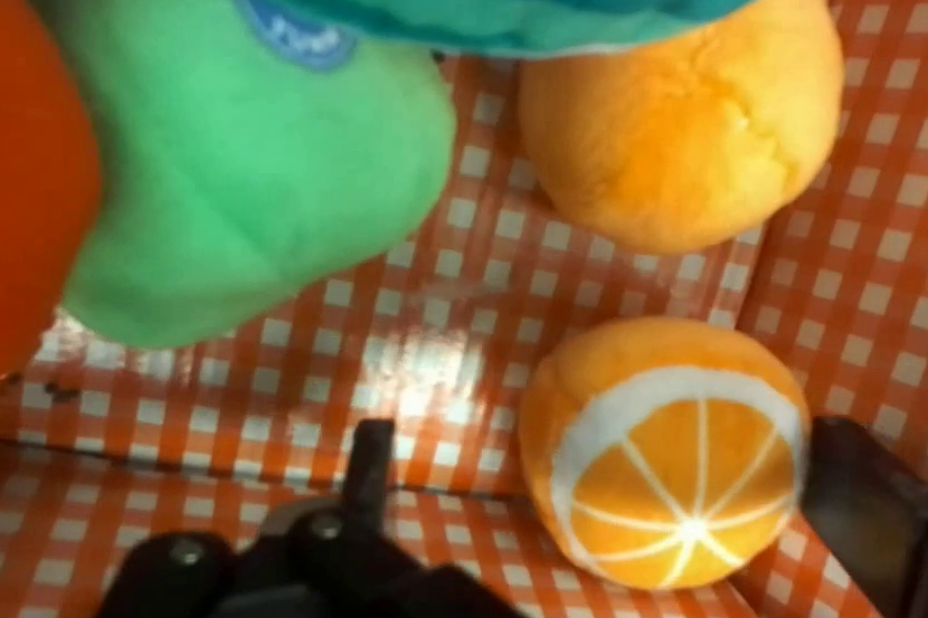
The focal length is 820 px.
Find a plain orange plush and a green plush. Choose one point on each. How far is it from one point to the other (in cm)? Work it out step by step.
Plain orange plush: at (683, 130), depth ~ 13.3 cm
Green plush: at (258, 165), depth ~ 9.8 cm
Difference in the image plane ~ 6.2 cm
Depth difference = 13.3 - 9.8 = 3.5 cm
Total distance = sqrt(difference in the image plane**2 + depth difference**2) = sqrt(6.2**2 + 3.5**2) = 7.1 cm
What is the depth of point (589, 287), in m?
0.182
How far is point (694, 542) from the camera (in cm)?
15.1
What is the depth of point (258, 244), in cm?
10.4
